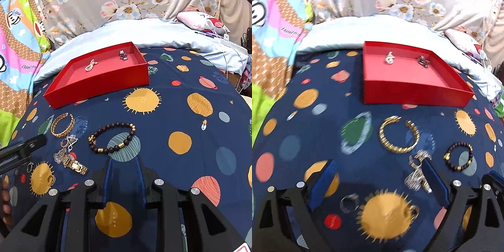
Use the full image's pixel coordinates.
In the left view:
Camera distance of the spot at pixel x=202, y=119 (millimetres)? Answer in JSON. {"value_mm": 166}
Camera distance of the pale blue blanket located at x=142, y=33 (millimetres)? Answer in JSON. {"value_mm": 502}
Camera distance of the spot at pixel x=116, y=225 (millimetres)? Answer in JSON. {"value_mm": 105}
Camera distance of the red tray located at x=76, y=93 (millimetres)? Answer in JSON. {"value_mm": 239}
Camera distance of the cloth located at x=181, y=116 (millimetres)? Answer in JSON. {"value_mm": 179}
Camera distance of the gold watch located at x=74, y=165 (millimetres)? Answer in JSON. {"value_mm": 156}
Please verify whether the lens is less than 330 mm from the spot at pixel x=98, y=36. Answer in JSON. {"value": false}
